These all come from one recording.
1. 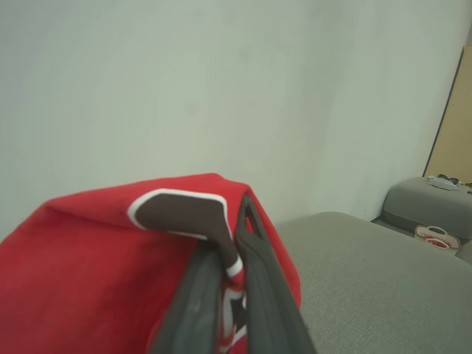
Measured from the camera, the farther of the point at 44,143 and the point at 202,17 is the point at 202,17.
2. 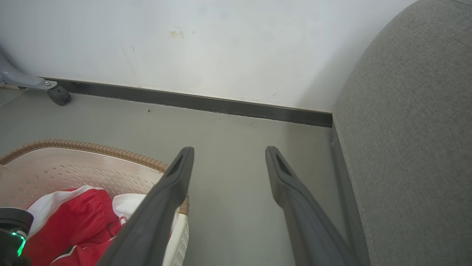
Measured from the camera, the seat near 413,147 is 17 cm away.
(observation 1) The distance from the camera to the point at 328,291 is 37 cm.
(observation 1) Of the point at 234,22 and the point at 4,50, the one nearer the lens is the point at 4,50.
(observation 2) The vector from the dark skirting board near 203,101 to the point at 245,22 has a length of 22 cm.
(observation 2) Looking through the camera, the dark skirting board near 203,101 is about 50 cm away.
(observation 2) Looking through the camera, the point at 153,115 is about 50 cm away.
